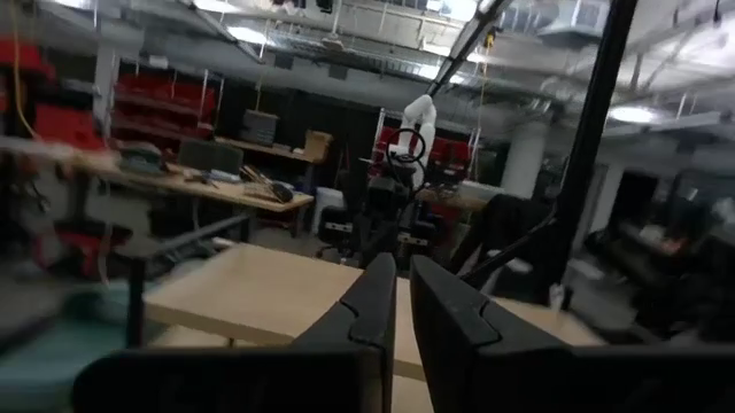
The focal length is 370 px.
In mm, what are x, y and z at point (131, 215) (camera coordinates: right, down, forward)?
(-1734, 40, 2682)

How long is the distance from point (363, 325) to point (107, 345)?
457 millimetres

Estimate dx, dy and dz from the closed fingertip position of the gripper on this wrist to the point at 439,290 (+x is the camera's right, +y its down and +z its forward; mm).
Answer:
(5, -1, -29)

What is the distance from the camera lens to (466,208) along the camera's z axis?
2.714 m

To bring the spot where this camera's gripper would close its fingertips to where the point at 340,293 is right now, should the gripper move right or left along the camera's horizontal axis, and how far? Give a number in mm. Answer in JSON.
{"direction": "left", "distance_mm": 39}

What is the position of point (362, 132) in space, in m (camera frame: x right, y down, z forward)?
(-0.093, -0.951, 4.585)

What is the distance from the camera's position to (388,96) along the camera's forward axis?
15.473ft

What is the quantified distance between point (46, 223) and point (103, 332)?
271.3cm

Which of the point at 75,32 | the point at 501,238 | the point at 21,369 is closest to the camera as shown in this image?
the point at 21,369

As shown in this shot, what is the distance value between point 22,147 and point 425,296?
284.1 centimetres

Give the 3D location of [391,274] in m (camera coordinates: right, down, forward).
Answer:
(0.005, 0.016, 0.089)

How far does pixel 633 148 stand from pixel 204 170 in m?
4.680

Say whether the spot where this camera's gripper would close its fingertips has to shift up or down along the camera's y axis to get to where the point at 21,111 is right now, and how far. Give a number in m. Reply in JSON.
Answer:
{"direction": "up", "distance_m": 0.599}

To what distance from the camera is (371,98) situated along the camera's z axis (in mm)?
4689

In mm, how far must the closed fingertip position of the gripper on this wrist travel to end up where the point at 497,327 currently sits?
48

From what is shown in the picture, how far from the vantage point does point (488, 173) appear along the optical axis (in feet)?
15.784

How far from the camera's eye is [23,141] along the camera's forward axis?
2.172 metres

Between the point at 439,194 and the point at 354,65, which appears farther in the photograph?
the point at 354,65

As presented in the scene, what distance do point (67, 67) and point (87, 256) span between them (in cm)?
324.2

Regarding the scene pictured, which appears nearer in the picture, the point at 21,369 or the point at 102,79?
the point at 21,369

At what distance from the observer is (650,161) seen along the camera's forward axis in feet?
14.074

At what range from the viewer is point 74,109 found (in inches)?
92.01

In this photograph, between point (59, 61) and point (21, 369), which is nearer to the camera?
point (21, 369)

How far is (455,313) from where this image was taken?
0.228ft

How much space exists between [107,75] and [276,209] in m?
3.761

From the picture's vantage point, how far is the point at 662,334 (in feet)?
2.570

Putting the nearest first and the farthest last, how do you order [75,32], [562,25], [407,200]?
[407,200], [562,25], [75,32]
